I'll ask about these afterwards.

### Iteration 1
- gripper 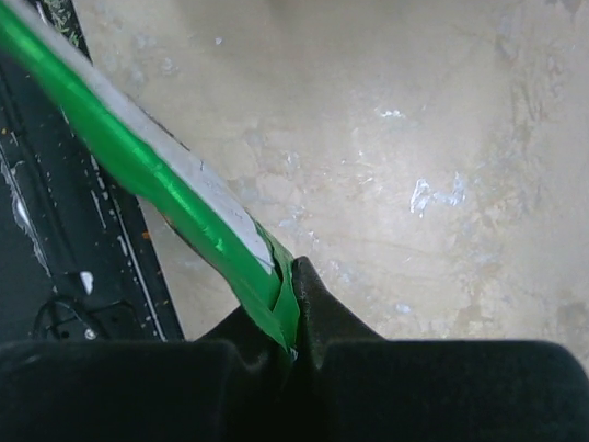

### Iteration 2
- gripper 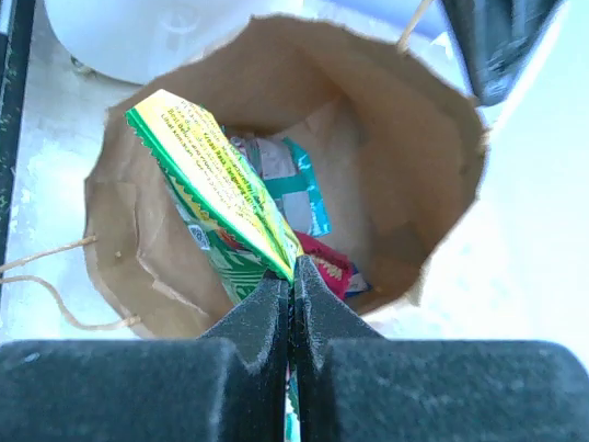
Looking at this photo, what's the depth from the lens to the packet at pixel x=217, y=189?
approximately 11.9 cm
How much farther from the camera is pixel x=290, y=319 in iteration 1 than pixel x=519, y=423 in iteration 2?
6.1 cm
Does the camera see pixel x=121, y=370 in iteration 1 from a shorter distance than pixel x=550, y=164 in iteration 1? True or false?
true
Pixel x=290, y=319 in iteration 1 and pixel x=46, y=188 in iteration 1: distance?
approximately 30.6 cm
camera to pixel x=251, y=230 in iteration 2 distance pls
approximately 12.1 cm
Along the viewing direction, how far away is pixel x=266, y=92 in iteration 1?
approximately 35.6 cm
